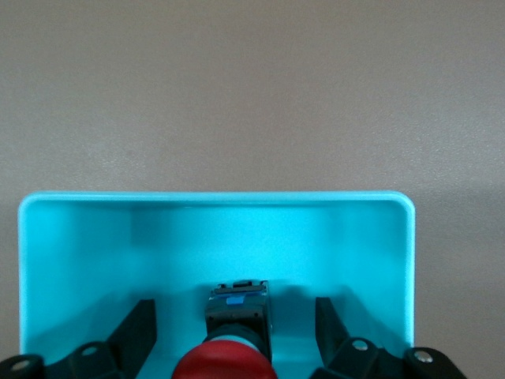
To center on the cyan bin at pixel [71, 245], the arm must translate left.
Seen from the wrist camera, the cyan bin at pixel [71, 245] sits off the gripper axis vertically, at 1.6 inches up.
The cyan bin at pixel [71, 245] has a depth from the camera of 5.5 inches.
